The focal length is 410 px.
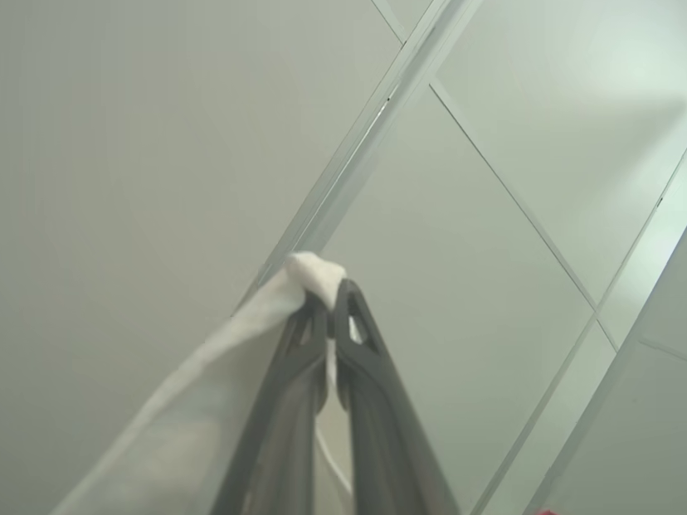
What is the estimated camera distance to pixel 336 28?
1.656 feet

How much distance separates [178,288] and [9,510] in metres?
0.352

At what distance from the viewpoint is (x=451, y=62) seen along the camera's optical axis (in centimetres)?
60.1

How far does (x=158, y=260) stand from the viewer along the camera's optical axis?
0.492 m

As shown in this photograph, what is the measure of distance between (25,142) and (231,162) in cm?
20.8

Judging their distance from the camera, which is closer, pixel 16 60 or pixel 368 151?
pixel 16 60

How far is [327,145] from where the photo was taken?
0.552 m

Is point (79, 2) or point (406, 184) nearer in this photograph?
point (79, 2)

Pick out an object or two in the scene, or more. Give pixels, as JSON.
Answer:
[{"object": "garment", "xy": [314, 269]}]

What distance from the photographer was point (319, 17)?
48.9cm

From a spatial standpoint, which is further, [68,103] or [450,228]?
[450,228]

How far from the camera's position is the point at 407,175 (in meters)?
0.623

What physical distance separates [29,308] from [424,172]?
55.1 centimetres

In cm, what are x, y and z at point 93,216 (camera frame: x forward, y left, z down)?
(44.0, 27.7, -4.6)

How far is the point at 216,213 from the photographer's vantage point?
19.97 inches

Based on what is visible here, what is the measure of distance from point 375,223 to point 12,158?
0.445 metres

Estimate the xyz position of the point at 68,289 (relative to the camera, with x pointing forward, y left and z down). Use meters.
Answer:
(0.451, 0.314, 0.036)

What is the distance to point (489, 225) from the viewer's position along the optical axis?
75.6 cm
